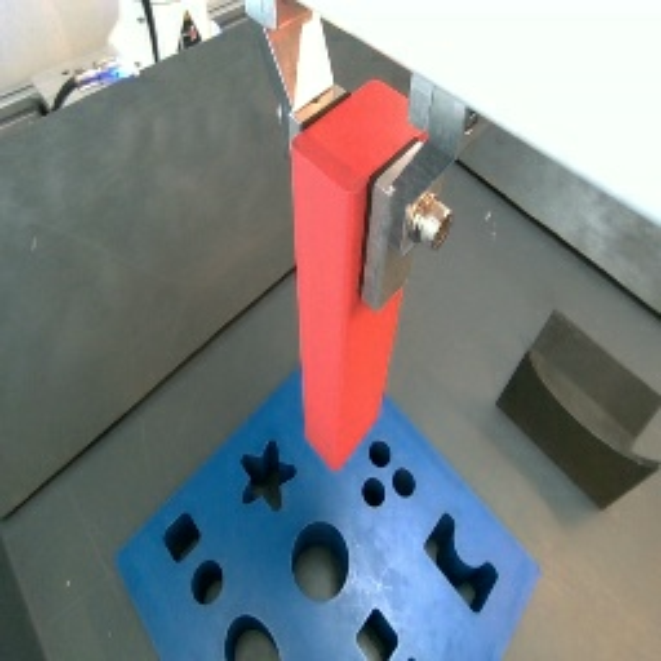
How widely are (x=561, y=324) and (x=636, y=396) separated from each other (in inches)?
3.41

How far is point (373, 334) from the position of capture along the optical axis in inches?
6.74

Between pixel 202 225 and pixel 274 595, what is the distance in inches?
11.10

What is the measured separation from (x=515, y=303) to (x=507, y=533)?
0.248 m

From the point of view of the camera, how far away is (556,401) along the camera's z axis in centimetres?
36.7

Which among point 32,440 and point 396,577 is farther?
point 32,440

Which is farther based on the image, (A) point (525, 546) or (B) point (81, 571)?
(A) point (525, 546)

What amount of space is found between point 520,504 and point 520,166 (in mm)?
363

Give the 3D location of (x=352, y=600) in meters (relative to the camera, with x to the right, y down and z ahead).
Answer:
(0.021, 0.144, 0.290)

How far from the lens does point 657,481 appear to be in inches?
15.62

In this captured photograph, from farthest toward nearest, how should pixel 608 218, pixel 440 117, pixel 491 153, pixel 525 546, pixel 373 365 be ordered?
pixel 491 153 > pixel 608 218 > pixel 525 546 > pixel 373 365 > pixel 440 117

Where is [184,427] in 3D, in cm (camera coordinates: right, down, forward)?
(-13.6, 7.0, 39.9)

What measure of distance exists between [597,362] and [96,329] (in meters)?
0.504

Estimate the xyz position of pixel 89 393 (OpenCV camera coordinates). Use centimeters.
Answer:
(-21.9, 4.3, 37.6)

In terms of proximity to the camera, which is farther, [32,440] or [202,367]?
[202,367]

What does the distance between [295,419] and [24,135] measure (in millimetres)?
288

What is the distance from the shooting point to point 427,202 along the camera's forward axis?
11.3cm

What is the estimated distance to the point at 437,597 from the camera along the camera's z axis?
0.293 meters

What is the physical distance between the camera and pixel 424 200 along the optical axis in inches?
4.45

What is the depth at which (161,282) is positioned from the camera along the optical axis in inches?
16.03

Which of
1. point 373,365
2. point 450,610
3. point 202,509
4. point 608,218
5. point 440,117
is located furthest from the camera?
point 608,218

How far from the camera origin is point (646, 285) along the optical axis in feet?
1.639

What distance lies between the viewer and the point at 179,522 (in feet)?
1.029
